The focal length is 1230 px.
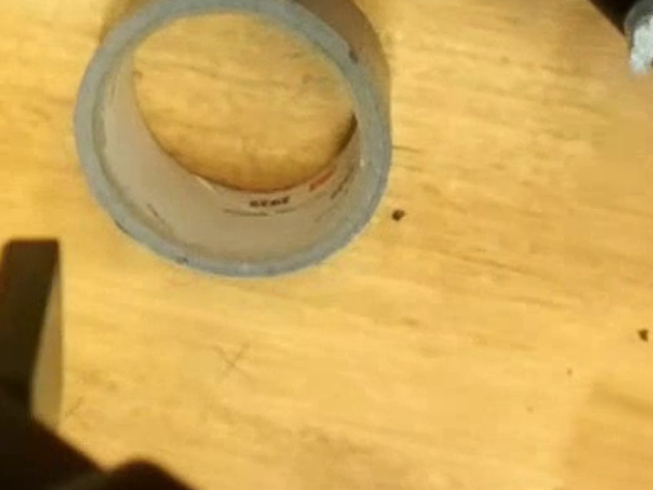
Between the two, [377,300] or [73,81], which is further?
[377,300]

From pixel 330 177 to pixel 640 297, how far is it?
4.50 inches

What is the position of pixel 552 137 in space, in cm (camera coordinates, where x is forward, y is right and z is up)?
(41.4, 7.3, 3.6)

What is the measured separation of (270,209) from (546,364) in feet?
0.378

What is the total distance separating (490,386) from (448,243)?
58 mm

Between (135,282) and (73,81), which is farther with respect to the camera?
(135,282)

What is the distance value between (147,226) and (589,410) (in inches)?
6.94

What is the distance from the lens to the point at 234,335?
45.4cm

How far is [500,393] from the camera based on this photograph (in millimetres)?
458

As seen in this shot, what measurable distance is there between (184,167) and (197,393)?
0.091 m

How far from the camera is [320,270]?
441 millimetres

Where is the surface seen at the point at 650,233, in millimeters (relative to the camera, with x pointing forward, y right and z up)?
(428, 106, 5)

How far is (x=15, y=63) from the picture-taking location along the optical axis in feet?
1.354

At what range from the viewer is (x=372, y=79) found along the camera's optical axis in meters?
0.359

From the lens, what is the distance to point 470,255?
1.426 feet

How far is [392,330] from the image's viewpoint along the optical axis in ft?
1.475

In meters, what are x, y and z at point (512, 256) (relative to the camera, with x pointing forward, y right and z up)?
(0.434, 0.062, -0.003)

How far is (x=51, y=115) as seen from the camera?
0.420m

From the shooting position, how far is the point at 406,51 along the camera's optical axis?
0.404 meters

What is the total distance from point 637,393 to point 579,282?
4.8cm
